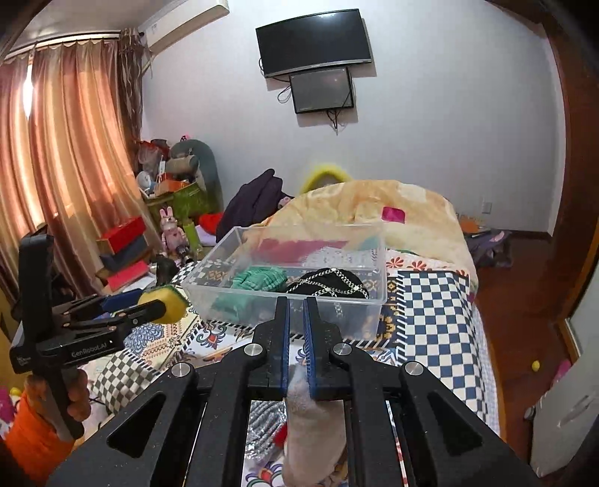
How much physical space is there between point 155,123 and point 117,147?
50.6cm

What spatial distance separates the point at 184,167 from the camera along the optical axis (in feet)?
5.419

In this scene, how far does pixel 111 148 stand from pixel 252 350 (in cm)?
210.9

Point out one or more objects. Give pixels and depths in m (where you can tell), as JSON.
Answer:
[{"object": "pale pink fluffy cloth", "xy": [312, 423]}, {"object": "bin", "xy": [201, 277], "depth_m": 0.319}]

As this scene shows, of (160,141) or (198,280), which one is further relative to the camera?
(160,141)

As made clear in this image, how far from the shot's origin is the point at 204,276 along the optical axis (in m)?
0.326

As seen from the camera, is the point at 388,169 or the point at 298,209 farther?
the point at 388,169

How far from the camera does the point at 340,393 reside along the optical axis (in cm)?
6.5

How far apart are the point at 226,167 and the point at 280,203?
0.992 meters

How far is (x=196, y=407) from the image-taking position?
2.33 inches

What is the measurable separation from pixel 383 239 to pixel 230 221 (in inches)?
31.53

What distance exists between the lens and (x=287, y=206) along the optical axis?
0.950 metres

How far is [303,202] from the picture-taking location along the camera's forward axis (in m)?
0.934

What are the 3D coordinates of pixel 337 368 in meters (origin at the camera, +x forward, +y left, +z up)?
(0.073, -0.016, -0.042)

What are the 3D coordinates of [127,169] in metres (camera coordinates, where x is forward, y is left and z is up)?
(1.499, 1.394, 0.668)

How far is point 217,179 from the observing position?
182.8 cm

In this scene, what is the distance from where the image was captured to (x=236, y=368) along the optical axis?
68mm

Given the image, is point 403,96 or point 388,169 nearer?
point 403,96
